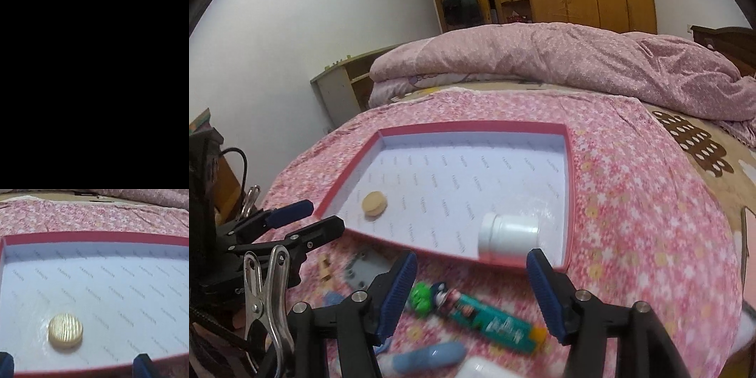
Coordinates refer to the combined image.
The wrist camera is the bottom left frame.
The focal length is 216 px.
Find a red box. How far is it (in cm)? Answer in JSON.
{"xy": [98, 238], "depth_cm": 27.1}
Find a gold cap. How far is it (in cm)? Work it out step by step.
Location: (65, 332)
Endpoints: (47, 332), (83, 332)
Size in the image = 83 − 47 = 36 px
Physical size ≈ 3.1 cm
Distance from the camera = focal length × physical size / size in the image = 216 × 3.1 / 36 = 18.6 cm
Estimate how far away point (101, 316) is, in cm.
21.5
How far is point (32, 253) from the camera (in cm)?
26.8
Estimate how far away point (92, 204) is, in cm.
50.0
